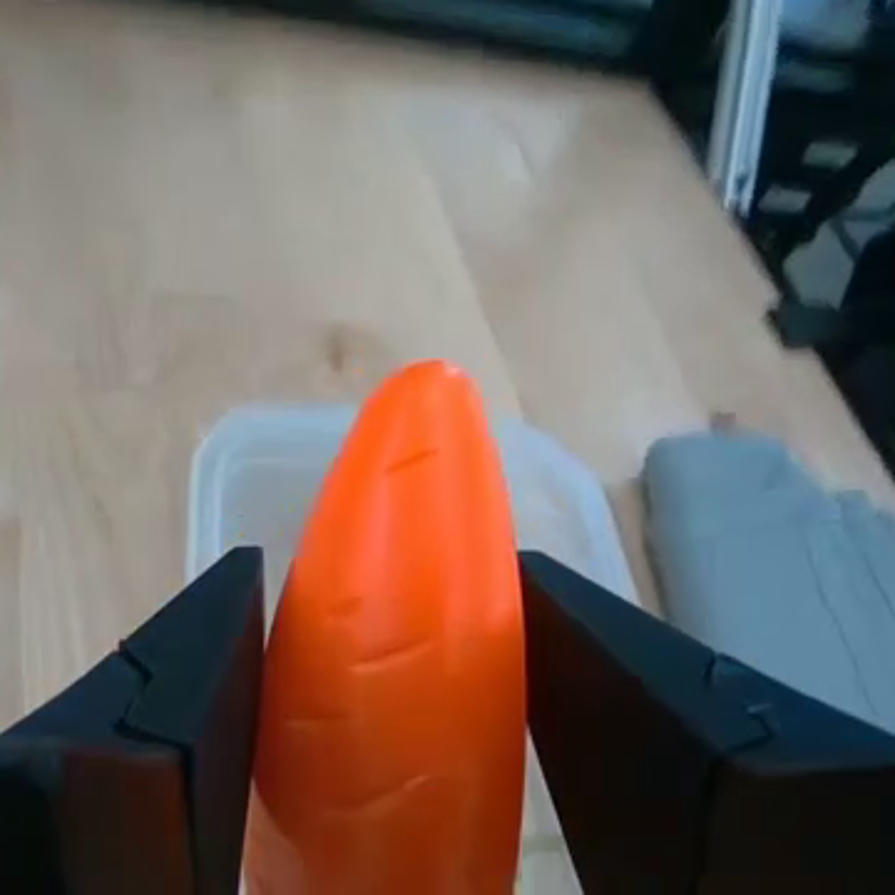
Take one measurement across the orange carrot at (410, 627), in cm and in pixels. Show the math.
Physical size ≈ 2.8 cm
Edges: (274, 627), (520, 627)
Size in the image = 520 − 274 = 246 px
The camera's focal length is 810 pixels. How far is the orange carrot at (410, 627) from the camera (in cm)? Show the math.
Distance from the camera = focal length × physical size / size in the image = 810 × 2.8 / 246 = 9.2 cm
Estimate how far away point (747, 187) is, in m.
0.449
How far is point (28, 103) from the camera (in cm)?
32.7
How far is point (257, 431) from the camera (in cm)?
27.4
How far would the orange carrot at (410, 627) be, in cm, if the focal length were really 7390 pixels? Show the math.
Distance from the camera = focal length × physical size / size in the image = 7390 × 2.8 / 246 = 84.1 cm
